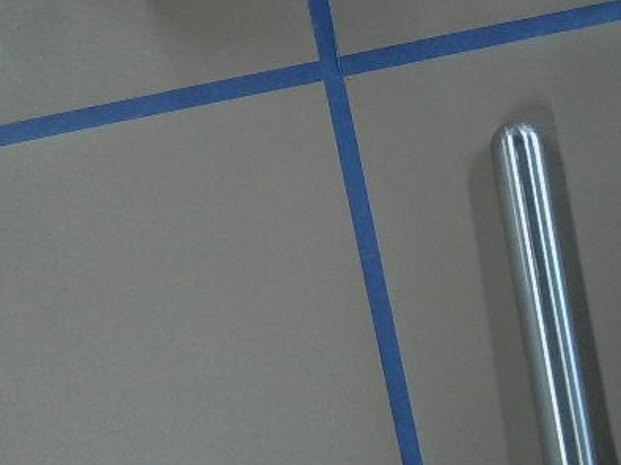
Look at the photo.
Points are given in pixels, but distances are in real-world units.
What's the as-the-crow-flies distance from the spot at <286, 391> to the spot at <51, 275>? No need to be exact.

13 cm

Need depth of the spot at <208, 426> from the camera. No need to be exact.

36 cm

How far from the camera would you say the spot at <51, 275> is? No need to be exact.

37 cm

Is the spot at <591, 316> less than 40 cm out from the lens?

Yes

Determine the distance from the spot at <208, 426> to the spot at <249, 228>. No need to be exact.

10 cm

